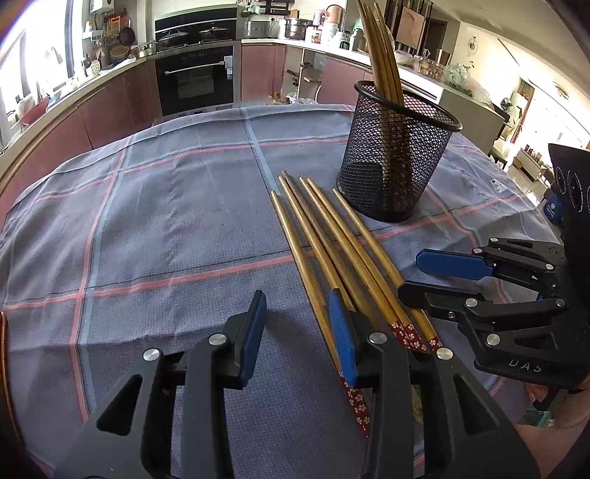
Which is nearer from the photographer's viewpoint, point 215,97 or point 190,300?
point 190,300

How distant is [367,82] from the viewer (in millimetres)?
152

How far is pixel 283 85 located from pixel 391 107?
2124 mm

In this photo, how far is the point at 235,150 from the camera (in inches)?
8.91

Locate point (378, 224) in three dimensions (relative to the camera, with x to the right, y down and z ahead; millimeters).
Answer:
(67, -11, 178)

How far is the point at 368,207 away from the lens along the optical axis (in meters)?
0.181

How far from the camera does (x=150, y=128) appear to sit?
0.798 feet

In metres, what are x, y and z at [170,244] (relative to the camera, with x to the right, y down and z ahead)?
(-0.091, 0.005, 0.145)

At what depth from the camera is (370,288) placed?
0.452 feet

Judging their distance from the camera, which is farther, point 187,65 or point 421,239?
point 187,65

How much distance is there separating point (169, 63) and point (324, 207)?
7.512 feet

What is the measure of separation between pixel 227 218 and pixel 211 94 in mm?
2300

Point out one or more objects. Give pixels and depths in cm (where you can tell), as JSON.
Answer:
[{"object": "black mesh holder", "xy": [396, 170]}, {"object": "oven", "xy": [195, 81], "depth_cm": 162.4}, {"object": "cloth-covered table", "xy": [166, 221], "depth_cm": 15.8}]

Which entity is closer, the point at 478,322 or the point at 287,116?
the point at 478,322

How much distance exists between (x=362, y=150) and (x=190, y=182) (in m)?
0.150

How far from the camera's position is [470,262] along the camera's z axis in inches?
4.84

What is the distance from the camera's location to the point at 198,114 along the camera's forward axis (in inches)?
10.22

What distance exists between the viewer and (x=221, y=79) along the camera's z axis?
1.704 metres
